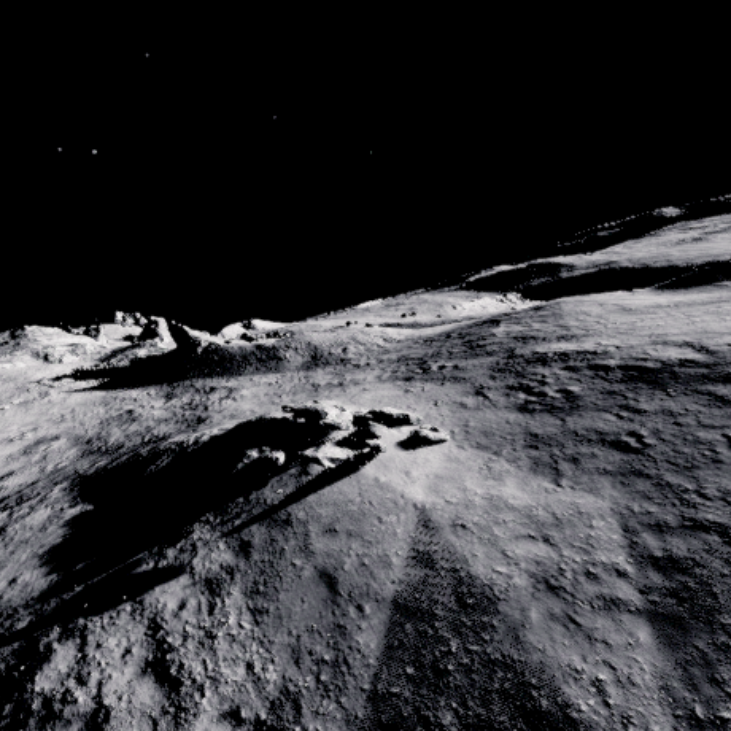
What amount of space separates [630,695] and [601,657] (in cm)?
60

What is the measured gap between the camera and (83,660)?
8867mm

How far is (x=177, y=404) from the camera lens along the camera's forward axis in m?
36.2

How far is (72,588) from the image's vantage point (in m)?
11.0

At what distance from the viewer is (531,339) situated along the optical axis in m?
26.2

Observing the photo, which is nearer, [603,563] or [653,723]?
[653,723]

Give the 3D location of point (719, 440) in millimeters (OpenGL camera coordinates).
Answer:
(7864, -1664, -11585)

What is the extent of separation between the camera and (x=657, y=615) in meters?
7.78

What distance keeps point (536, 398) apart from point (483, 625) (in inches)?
400

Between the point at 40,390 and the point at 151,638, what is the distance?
43.9 metres

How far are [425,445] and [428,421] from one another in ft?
8.12

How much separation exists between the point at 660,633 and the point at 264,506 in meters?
8.62

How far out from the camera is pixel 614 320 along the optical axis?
26.8 meters

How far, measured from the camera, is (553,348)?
23.3 metres

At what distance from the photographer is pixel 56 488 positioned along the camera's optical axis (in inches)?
766

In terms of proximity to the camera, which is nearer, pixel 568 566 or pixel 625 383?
pixel 568 566

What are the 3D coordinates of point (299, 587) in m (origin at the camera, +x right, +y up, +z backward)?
(-1.29, -4.31, -10.12)

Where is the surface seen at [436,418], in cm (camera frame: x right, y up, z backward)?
(242, -180, -1756)

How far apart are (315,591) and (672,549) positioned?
20.9 ft

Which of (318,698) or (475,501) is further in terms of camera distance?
(475,501)

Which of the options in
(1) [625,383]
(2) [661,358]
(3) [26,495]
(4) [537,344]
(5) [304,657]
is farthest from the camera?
(4) [537,344]

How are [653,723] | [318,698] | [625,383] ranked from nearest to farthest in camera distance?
1. [653,723]
2. [318,698]
3. [625,383]

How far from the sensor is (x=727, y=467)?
10576 mm
